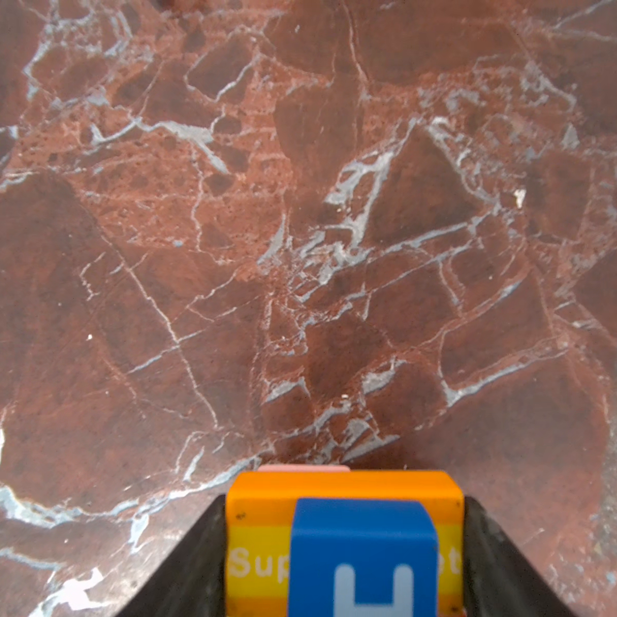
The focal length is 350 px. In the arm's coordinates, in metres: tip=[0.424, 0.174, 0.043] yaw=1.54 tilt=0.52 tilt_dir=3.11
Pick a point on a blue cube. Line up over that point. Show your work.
Blue cube: at (365, 545)
Spot straight below the gripper: (336, 512)
Error right in the image ≈ 0.006 m
Error up in the image ≈ 0.005 m, ignoring height (the point only appears below the landing spot because of the viewpoint)
Image right, in the arm's axes = (cos(yaw), sin(yaw)) = (cos(1.54), sin(1.54)) = (0.031, 1.000)
Image up, in the arm's axes = (-sin(yaw), cos(yaw)) = (-1.000, 0.031)
Move = error right * image right + error up * image up = 0.006 * (0.031, 1.000) + 0.005 * (-1.000, 0.031) = (-0.005, 0.006) m
Goal = tip + move = (0.424, 0.174) + (-0.005, 0.006) = (0.419, 0.180) m
Distance to move = sqrt((-0.005)^2 + 0.006^2) = 0.008 m
Lined up before moving (within 0.02 m)? 0.008 < 0.02, so yes
